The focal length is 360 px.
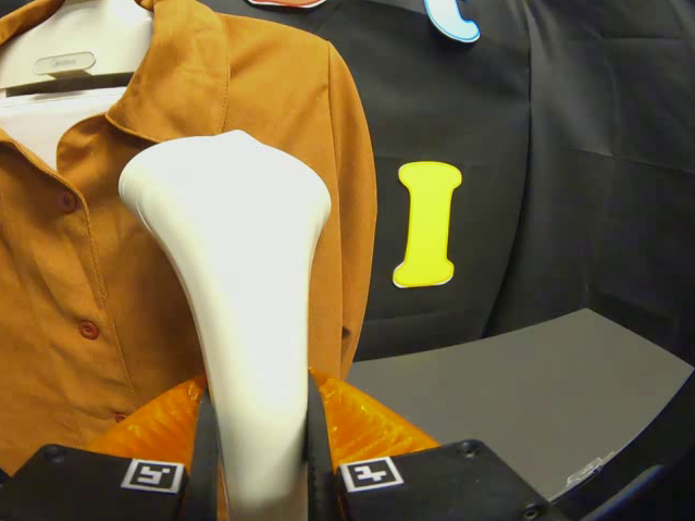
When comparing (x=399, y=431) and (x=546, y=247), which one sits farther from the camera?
(x=546, y=247)

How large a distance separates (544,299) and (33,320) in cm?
108.4

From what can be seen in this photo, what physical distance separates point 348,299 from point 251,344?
15.0 cm

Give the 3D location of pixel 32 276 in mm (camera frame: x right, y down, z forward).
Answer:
(-205, 19, 168)

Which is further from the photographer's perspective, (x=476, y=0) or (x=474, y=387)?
(x=476, y=0)

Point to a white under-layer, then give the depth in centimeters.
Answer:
(44, 120), 14.5 centimeters

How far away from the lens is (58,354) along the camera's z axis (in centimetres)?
18.7

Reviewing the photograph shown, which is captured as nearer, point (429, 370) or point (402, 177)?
point (429, 370)

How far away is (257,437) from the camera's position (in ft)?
0.340

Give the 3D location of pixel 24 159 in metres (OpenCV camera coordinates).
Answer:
(-0.192, -0.068, 0.141)

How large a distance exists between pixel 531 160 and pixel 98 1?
40.78 inches

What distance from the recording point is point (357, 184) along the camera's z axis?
0.244m

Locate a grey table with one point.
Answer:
[526, 386]

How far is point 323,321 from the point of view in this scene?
242mm

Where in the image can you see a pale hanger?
[82,39]

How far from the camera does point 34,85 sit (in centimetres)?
14.3

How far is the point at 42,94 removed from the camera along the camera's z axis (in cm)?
14.6

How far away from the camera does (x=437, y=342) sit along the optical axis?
3.140 feet

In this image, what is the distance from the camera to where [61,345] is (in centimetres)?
18.6

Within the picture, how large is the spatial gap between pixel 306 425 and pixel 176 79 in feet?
0.703
